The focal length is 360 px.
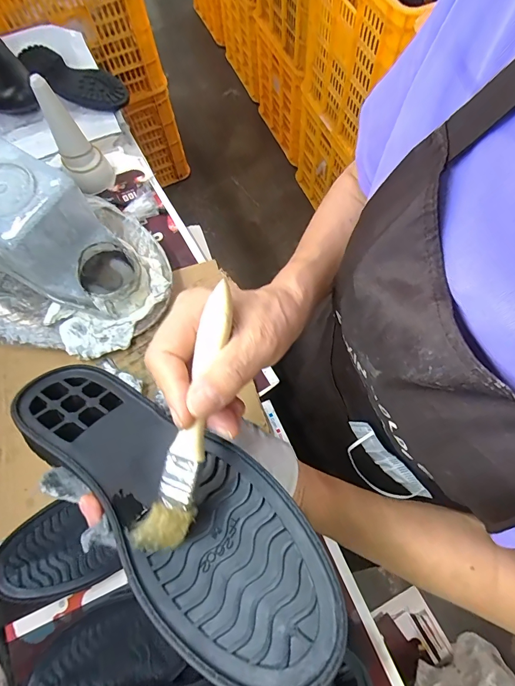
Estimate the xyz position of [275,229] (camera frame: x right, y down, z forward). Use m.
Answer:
(0.074, -0.465, 1.500)

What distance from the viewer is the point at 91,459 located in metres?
0.221

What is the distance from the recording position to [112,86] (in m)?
0.612

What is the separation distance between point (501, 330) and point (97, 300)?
376 mm

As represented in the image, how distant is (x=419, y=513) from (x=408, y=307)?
160mm

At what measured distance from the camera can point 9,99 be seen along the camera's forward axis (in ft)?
1.949

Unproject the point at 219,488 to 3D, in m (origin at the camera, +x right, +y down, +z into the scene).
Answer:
(-0.022, 0.085, 0.214)

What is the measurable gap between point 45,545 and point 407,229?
16.97 inches

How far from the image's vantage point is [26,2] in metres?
1.049

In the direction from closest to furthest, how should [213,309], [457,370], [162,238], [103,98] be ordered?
[457,370], [213,309], [162,238], [103,98]

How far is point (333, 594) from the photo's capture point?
0.159 meters

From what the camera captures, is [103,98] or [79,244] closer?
[79,244]

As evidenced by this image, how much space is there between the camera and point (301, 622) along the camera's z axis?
0.159 m

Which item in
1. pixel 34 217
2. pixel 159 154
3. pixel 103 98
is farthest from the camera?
pixel 159 154

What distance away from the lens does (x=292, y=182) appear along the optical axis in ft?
5.214

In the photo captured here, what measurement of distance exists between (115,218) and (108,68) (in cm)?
93.3

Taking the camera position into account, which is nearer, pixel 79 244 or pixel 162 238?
pixel 79 244

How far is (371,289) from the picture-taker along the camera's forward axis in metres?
0.233

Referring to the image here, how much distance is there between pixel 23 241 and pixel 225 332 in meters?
0.272

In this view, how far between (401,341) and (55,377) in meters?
0.244

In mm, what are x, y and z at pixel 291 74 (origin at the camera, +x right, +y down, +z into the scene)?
(117, -915, 1244)

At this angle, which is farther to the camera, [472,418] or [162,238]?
[162,238]

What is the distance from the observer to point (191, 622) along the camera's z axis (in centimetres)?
16.8
